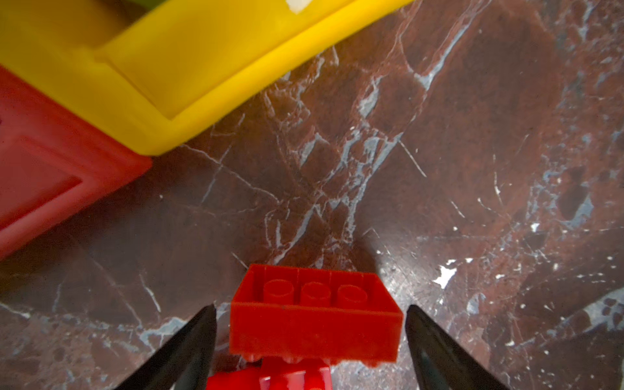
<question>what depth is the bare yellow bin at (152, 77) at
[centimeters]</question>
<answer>Roughly 5.7 cm from the viewpoint.</answer>
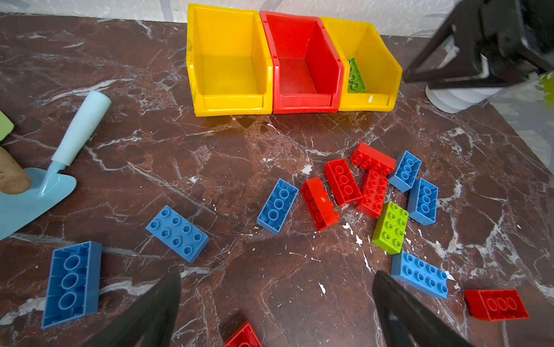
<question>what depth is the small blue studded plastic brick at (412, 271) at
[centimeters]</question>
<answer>Roughly 25.0 cm from the viewpoint.</answer>
